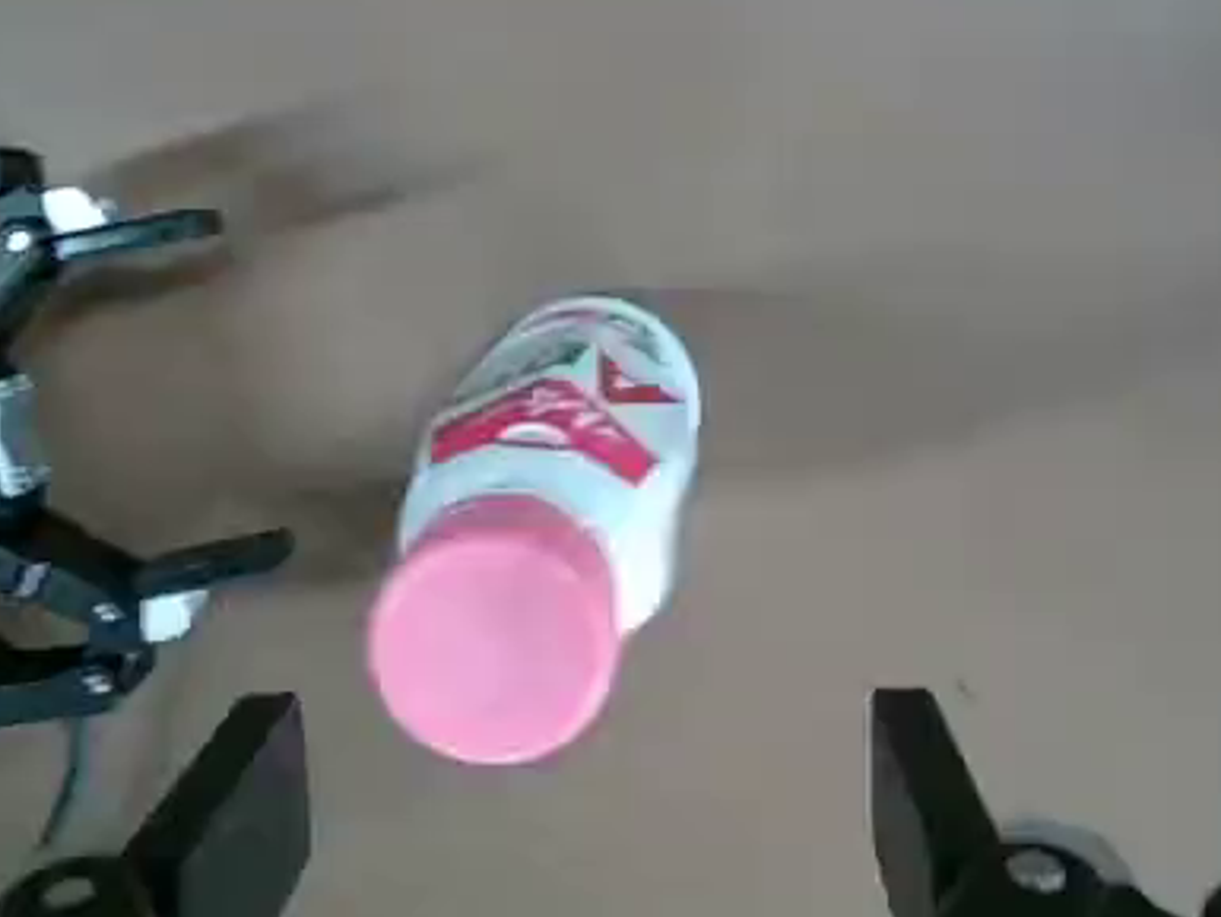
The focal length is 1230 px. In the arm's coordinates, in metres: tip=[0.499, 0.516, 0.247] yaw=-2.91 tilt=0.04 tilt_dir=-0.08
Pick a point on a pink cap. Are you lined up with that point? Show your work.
Pink cap: pixel (493, 620)
Going straight down, the gripper lands at: (622, 607)
Gap right in the picture ≈ -0.020 m
Gap up in the picture ≈ -0.001 m
Picture right, in the arm's axes = (cos(yaw), sin(yaw)) = (cos(-2.91), sin(-2.91)) = (-0.973, -0.230)
Picture up, in the arm's axes = (-sin(yaw), cos(yaw)) = (0.230, -0.973)
Move = gap right · picture right + gap up · picture up = -0.020 · (-0.973, -0.230) + (-0.001) · (0.230, -0.973) = (0.019, 0.006) m
New position = tip + move = (0.499, 0.516) + (0.019, 0.006) = (0.518, 0.522) m
Distance to move = √(0.019² + 0.006²) = 0.01992 m
Lined up (within 0.02 m)? 0.01992 < 0.02, so yes
